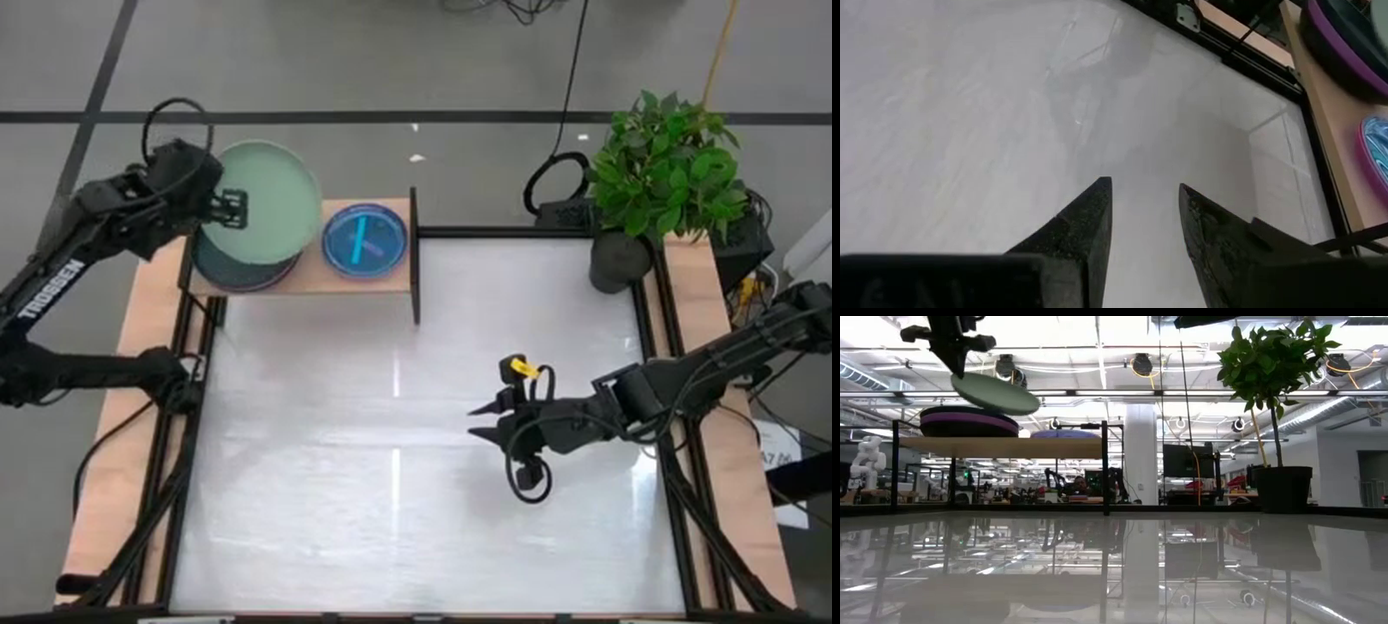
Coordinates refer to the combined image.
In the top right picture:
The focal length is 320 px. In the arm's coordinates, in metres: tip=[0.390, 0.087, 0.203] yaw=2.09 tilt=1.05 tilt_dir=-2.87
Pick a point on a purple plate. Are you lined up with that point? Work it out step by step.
Purple plate: at (1343, 46)
Where the gripper would land if lowered vertically: (1021, 294)
Gap right in the picture ~ 0.297 m
Gap up in the picture ~ 0.258 m
Picture right, in the arm's axes = (cos(yaw), sin(yaw)) = (cos(2.09), sin(2.09)) = (-0.496, 0.868)
Picture up, in the arm's axes = (-sin(yaw), cos(yaw)) = (-0.868, -0.496)
Move = gap right * picture right + gap up * picture up = 0.297 * (-0.496, 0.868) + 0.258 * (-0.868, -0.496) = (-0.371, 0.130) m
Target = tip + move = (0.390, 0.087) + (-0.371, 0.130) = (0.019, 0.217) m
Length of the move = sqrt((-0.371)**2 + 0.130**2) = 0.393 m
Lined up (within 0.02 m)? 0.393 >= 0.02, so no
